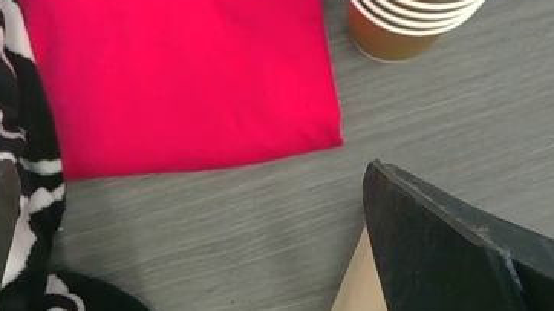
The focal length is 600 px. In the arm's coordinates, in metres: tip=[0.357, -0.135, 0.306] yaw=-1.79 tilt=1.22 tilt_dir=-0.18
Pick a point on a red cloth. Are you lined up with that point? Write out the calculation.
Red cloth: at (176, 23)
Where the gripper would land, going straight down: (245, 266)
Gap right in the image ≈ -0.044 m
Gap up in the image ≈ 0.173 m
Image right, in the arm's axes = (cos(yaw), sin(yaw)) = (cos(-1.79), sin(-1.79)) = (-0.217, -0.976)
Image up, in the arm's axes = (-sin(yaw), cos(yaw)) = (0.976, -0.217)
Move = gap right × image right + gap up × image up = -0.044 × (-0.217, -0.976) + 0.173 × (0.976, -0.217) = (0.178, 0.005) m
Target = tip + move = (0.357, -0.135) + (0.178, 0.005) = (0.535, -0.130) m
Length of the move = √(0.178² + 0.005²) = 0.178 m
Lined up (within 0.02 m)? 0.178 ≥ 0.02, so no
